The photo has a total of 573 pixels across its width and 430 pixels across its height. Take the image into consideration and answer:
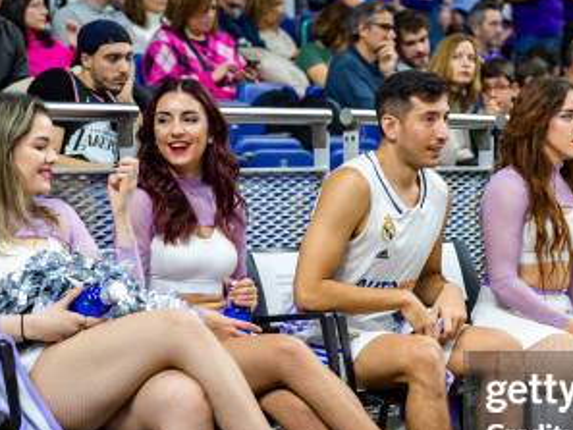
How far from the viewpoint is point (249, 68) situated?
926 centimetres

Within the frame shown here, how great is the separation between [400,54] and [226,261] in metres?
3.41

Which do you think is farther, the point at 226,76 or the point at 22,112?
the point at 226,76

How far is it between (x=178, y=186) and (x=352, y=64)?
2.87m

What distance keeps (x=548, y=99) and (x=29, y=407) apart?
238cm

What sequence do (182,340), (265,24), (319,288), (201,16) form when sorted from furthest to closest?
(265,24)
(201,16)
(319,288)
(182,340)

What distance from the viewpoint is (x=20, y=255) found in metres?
4.99

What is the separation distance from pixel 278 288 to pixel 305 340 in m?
0.22

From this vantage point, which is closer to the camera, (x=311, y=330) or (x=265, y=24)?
(x=311, y=330)

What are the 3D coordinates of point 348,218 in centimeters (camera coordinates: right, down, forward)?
(19, 1, 569)

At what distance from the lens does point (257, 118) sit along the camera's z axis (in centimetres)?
601

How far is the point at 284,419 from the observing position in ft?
17.0

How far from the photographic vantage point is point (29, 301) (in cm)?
485

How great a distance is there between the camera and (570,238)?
6.18m

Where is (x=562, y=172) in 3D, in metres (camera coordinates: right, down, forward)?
(0.95, -0.15, 6.34)

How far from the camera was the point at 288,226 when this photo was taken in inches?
247

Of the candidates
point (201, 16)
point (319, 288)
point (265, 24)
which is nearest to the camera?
point (319, 288)

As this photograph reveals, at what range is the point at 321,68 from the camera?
9806mm

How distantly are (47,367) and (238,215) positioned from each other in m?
1.08

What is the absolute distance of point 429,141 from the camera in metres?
5.81

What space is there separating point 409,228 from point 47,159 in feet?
4.20

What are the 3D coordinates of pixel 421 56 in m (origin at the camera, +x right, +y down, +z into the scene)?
(0.63, -0.74, 8.68)

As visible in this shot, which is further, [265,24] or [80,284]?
[265,24]
